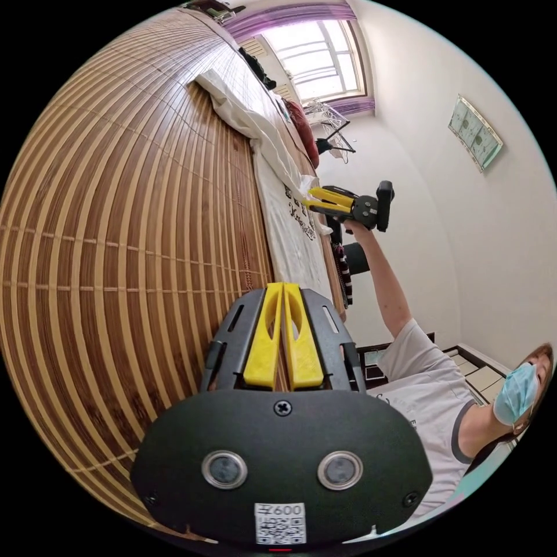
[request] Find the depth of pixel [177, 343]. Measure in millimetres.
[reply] 96
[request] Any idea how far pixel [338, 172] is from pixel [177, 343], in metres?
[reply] 4.145
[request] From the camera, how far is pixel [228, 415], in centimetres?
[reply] 4.3
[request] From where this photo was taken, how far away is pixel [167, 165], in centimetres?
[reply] 10.0
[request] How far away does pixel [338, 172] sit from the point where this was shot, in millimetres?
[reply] 3051
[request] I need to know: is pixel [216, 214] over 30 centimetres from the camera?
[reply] no
